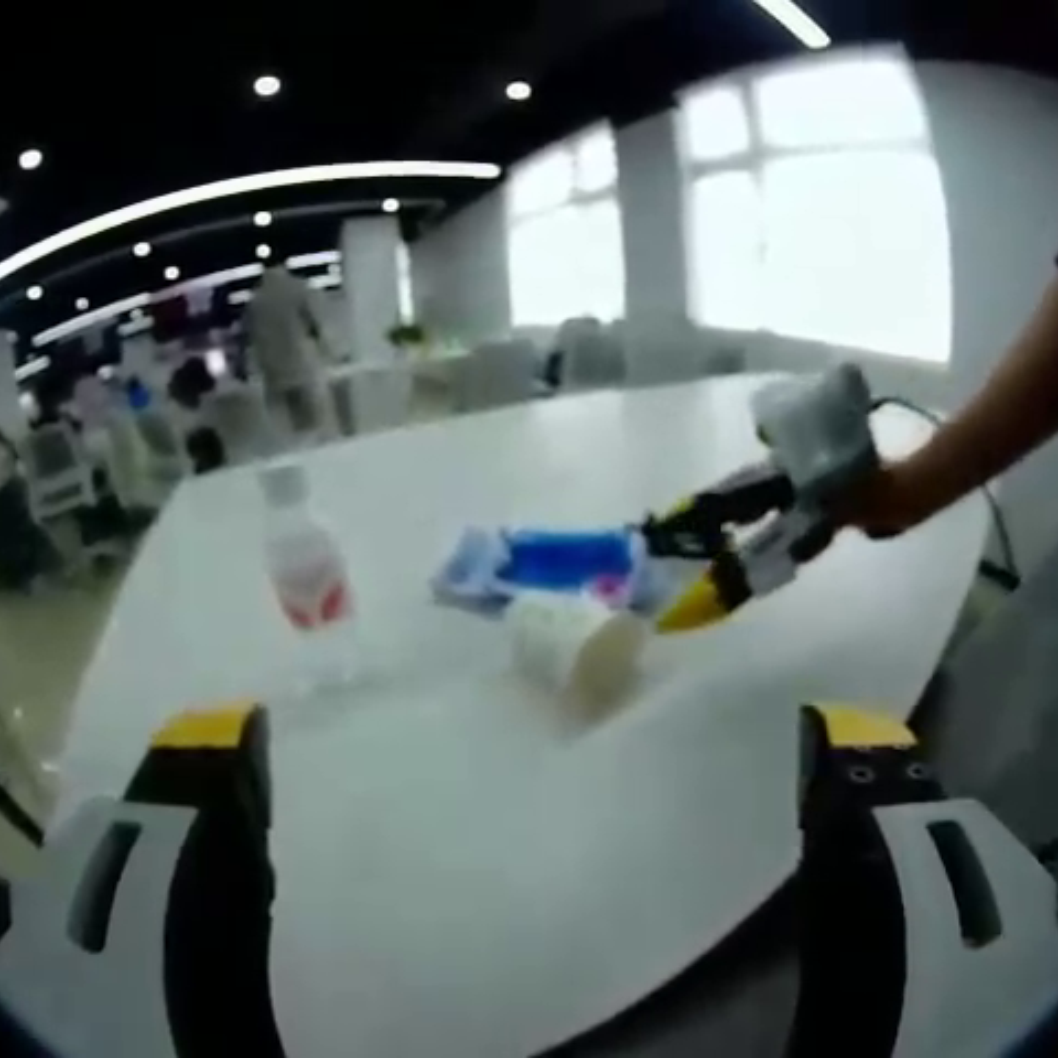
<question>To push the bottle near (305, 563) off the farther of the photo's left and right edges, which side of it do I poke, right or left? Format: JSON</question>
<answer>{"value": "left"}</answer>
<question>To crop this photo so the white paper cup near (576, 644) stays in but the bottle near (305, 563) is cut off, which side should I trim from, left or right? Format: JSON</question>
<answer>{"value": "left"}</answer>
